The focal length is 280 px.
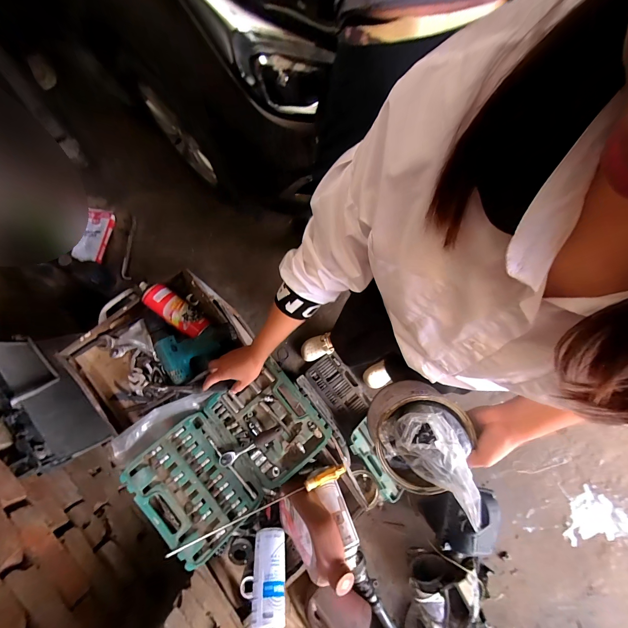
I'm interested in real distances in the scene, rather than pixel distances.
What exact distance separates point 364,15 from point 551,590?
2.244m

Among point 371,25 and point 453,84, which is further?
point 371,25

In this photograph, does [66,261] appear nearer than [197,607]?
No

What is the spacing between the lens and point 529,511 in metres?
1.369

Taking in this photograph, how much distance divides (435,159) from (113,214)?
1908mm

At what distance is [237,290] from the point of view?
5.090ft

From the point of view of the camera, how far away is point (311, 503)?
60.5 centimetres

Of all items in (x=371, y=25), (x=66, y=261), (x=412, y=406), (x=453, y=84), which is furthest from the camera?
(x=66, y=261)

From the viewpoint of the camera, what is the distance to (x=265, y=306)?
1557 millimetres

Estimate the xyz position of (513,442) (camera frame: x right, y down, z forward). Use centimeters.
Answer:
(29.1, 18.7, 41.4)

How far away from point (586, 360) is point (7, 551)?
99.4 cm

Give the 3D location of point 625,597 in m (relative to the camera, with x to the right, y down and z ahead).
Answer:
(1.442, 1.311, 1.318)

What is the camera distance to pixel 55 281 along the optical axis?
126.0 cm

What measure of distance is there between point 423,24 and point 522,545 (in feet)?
6.523

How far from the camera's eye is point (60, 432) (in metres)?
0.804

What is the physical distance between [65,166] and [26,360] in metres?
1.135

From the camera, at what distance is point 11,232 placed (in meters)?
1.378

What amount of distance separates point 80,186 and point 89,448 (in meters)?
1.408

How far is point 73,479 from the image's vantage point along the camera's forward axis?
809mm

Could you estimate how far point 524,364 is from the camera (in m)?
0.271

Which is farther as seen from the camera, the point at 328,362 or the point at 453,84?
the point at 328,362

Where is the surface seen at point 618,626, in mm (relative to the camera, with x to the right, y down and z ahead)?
(1392, 1426, 1299)

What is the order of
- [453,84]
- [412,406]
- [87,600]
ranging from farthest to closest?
[87,600]
[412,406]
[453,84]
